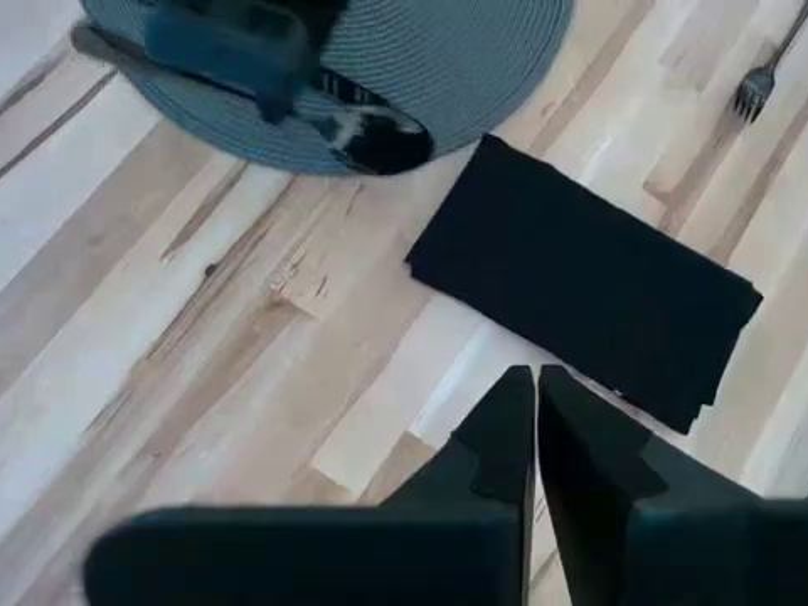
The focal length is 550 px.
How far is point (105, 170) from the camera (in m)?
0.367
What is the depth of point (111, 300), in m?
0.355
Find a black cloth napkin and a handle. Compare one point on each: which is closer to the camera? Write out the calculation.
Black cloth napkin: at (637, 310), depth: about 39.7 cm
Handle: at (797, 27), depth: about 46.2 cm
Depths: 39.7 < 46.2
Closer to the camera: black cloth napkin
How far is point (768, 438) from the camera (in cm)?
40.6
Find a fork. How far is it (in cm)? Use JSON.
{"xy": [760, 81], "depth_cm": 44.5}
